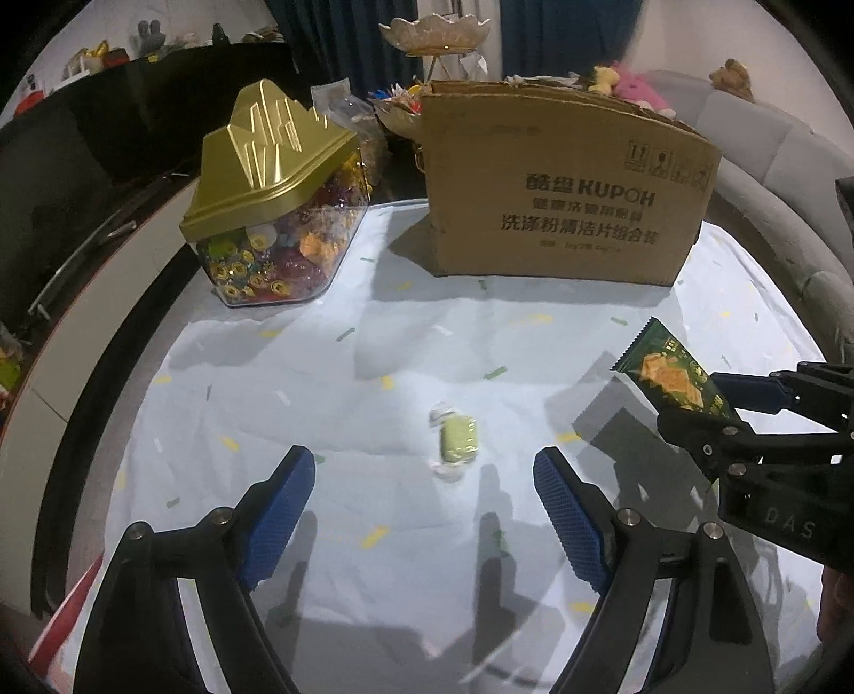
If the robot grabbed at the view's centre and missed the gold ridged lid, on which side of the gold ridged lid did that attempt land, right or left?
right
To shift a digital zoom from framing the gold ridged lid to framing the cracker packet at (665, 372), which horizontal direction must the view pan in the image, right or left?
right
